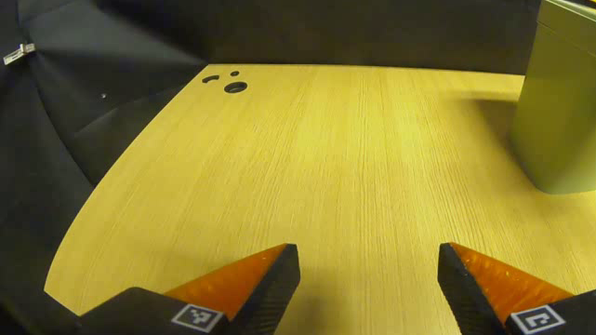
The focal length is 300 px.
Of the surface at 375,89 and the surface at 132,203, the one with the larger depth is the surface at 375,89.
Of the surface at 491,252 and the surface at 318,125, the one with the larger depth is the surface at 318,125.
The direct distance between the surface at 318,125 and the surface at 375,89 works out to 18.8 cm.
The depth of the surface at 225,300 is 11.1 cm.
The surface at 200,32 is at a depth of 62.5 cm.
